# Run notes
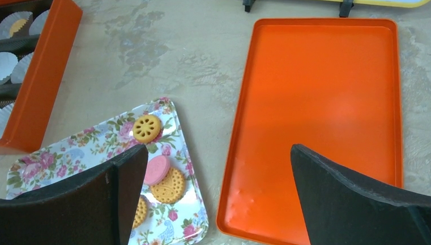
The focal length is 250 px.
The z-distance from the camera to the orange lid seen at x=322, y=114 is 324 millimetres.
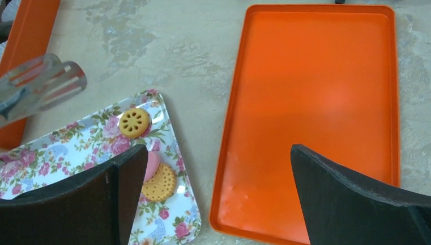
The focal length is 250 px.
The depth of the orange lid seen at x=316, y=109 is 312 millimetres.
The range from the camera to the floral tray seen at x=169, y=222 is 305 millimetres.
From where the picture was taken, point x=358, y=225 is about 76 millimetres away.
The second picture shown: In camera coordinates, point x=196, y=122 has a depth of 342 millimetres.
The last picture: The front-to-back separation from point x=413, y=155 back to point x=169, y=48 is 120 millimetres.
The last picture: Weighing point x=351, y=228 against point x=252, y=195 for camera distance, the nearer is point x=351, y=228.
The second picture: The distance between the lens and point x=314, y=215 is 112 millimetres.
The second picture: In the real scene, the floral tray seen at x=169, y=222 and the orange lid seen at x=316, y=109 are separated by 234 millimetres, point to point.
